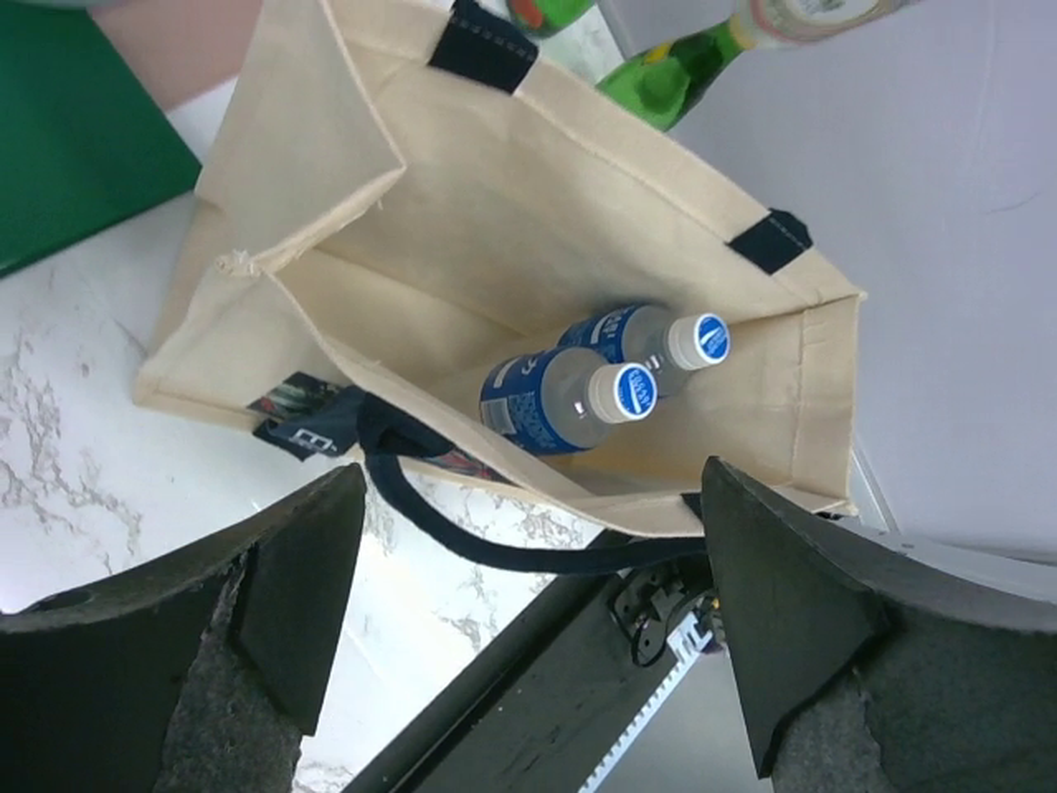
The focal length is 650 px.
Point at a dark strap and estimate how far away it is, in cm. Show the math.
Location: (483, 48)
Opposite edges: (445, 30), (530, 66)
Apparent size = sqrt((530 - 445)^2 + (66 - 30)^2) = 92 px
Real size: about 3.6 cm
Depth = focal length * real size / apparent size = 650 * 3.6 / 92 = 25.4 cm
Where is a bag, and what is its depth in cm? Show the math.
Location: (423, 199)
Opposite edges: (206, 166), (852, 405)
Apparent size = sqrt((852 - 206)^2 + (405 - 166)^2) = 689 px
Real size: about 39.6 cm
Depth = focal length * real size / apparent size = 650 * 39.6 / 689 = 37.4 cm
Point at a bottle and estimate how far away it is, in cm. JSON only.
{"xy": [673, 346], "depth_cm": 37.4}
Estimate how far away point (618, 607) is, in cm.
56.1
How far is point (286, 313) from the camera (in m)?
0.214
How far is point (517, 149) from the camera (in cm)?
31.2
